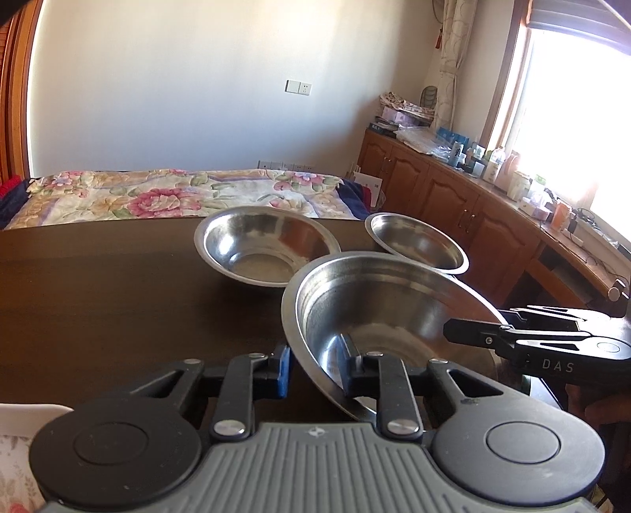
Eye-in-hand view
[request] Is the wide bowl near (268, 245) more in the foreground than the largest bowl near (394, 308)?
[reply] No
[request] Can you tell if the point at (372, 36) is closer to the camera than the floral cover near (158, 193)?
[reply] No
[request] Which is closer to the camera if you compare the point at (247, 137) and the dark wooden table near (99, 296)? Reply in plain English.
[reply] Of the point at (247, 137) and the dark wooden table near (99, 296), nearest the camera position is the dark wooden table near (99, 296).
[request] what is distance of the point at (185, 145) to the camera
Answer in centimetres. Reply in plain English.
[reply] The camera sees the point at (185, 145) at a depth of 168.7 cm.
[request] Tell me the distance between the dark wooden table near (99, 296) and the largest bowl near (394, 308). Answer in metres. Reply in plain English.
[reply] The 3D distance between the dark wooden table near (99, 296) and the largest bowl near (394, 308) comes to 0.254 m.
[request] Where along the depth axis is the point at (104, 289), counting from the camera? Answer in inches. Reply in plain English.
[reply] The z-distance from the camera to the point at (104, 289) is 8.4 in.
